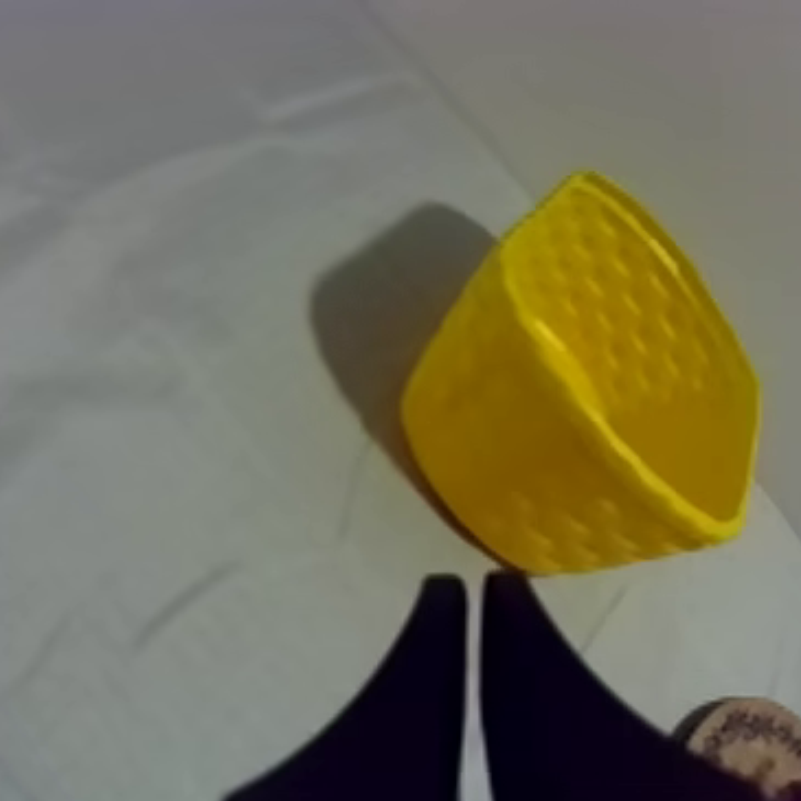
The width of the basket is 6.7 inches.
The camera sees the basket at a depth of 14.5 inches.
